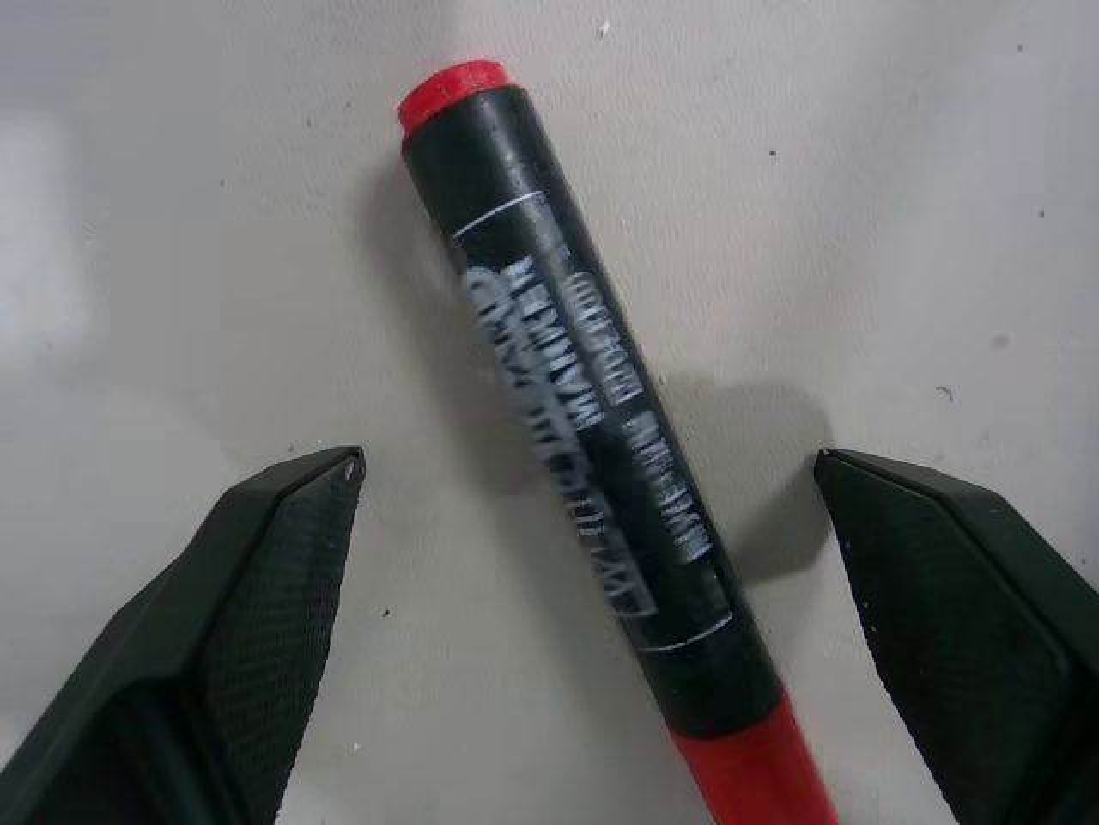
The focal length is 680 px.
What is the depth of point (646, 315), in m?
0.100
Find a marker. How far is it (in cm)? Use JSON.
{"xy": [478, 155], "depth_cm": 8.1}
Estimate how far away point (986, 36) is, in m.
0.093
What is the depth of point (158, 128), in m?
0.096
